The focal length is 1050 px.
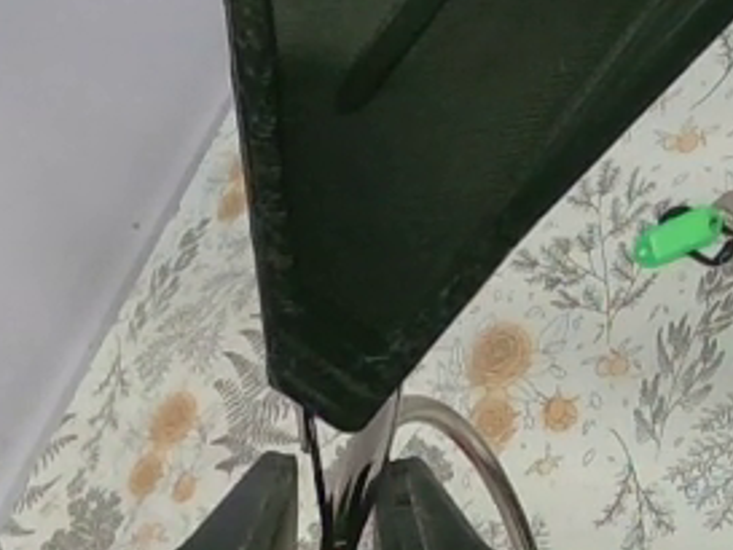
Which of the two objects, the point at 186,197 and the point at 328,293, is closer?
the point at 328,293

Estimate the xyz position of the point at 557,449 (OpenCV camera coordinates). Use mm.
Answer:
(96, 88, 522)

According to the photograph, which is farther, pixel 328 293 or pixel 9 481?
pixel 9 481

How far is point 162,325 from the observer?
0.747 m

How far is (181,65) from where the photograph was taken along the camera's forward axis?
2.794ft

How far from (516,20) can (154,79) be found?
2.487ft

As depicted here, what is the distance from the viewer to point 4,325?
0.753 metres

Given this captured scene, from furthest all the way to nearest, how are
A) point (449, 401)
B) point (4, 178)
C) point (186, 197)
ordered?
point (186, 197) > point (4, 178) > point (449, 401)

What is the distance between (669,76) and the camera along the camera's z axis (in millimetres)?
106

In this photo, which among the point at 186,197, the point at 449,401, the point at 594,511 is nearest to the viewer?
the point at 594,511

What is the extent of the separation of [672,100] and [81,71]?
42.8cm

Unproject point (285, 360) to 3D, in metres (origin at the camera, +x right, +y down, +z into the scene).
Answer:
(-0.009, 0.009, 0.112)

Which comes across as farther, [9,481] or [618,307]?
[9,481]

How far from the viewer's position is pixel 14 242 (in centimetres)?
75.5

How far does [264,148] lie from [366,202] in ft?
0.040

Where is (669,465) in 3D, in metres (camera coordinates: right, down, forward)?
(0.142, 0.090, 0.486)

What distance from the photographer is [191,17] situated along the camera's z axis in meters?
0.854

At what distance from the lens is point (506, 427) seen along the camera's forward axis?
545 millimetres

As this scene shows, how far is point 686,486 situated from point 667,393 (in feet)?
0.167

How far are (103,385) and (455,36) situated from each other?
681 mm

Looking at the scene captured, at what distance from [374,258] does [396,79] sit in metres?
0.019

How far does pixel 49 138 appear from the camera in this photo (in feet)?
2.520

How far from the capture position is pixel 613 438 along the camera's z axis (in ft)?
1.668
